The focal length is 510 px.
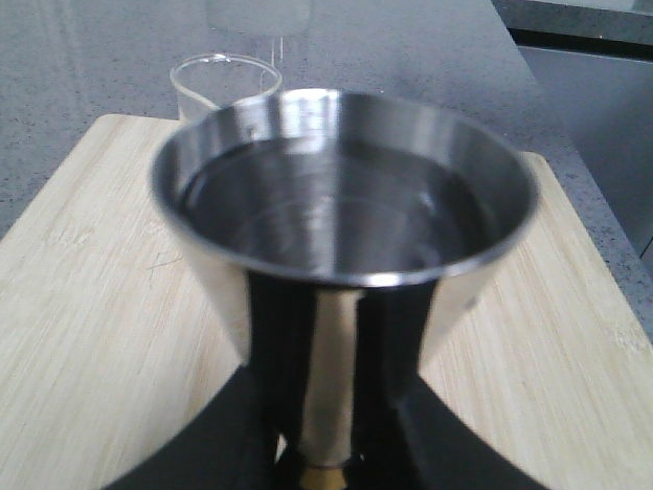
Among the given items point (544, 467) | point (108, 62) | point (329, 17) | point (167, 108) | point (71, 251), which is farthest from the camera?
point (329, 17)

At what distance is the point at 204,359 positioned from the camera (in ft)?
0.617

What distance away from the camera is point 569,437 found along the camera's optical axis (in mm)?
178

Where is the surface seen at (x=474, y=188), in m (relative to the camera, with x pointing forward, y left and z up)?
(0.092, -0.027, 0.010)

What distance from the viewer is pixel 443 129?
9.6cm

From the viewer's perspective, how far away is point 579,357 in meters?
0.204

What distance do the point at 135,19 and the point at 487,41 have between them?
35.2 cm

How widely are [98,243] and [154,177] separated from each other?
16.8 cm

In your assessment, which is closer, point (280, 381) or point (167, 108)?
point (280, 381)

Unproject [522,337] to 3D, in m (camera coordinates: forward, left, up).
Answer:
(0.209, -0.078, -0.037)

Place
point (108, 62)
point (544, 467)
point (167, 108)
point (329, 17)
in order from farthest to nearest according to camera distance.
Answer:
point (329, 17) > point (108, 62) > point (167, 108) > point (544, 467)

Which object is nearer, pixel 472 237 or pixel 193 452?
pixel 193 452

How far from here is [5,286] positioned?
20.4 centimetres

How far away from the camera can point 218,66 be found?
0.245 metres

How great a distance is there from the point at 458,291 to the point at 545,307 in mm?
181

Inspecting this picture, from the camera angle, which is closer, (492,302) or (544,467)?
(544,467)

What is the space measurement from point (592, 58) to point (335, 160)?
0.766 metres

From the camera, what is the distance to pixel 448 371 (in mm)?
194

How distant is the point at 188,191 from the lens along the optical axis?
8.7 centimetres

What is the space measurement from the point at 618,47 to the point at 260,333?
2.699ft

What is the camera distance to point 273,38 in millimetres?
484

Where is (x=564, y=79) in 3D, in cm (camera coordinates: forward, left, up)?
(74.5, -34.5, 24.1)

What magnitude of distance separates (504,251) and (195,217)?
0.166 ft
